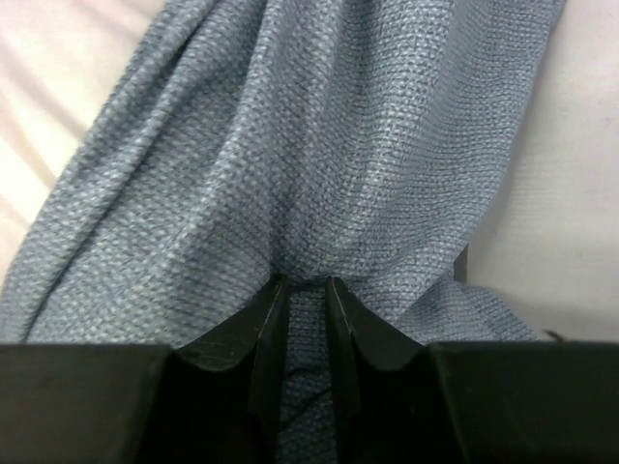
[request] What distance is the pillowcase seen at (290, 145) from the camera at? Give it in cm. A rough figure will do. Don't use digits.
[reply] Thirteen centimetres
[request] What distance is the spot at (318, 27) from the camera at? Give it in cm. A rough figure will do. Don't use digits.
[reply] Thirteen centimetres
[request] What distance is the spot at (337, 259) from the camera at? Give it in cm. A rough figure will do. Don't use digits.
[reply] Fourteen centimetres
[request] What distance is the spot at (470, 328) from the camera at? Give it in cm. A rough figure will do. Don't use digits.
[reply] Sixteen centimetres
